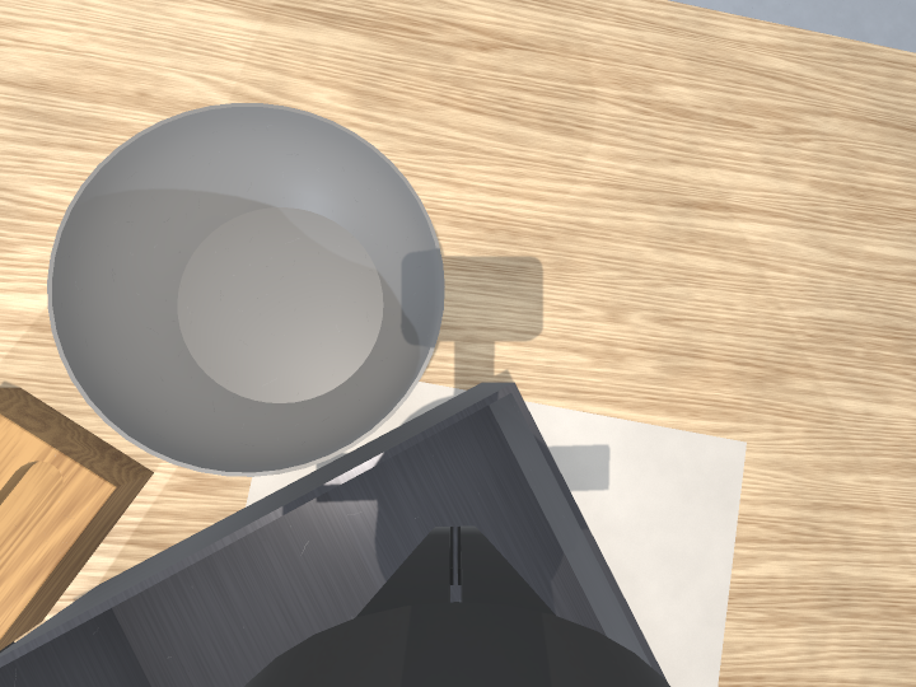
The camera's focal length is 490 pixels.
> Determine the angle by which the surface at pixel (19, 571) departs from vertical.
About 90 deg.
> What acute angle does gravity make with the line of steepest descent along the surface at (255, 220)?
About 90 deg.
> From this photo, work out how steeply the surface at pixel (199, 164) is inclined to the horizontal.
About 63 deg.
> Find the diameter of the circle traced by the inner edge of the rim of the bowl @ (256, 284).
About 0.174 m.
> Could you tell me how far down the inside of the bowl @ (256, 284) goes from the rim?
About 0.058 m.
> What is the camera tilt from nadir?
About 9 deg.
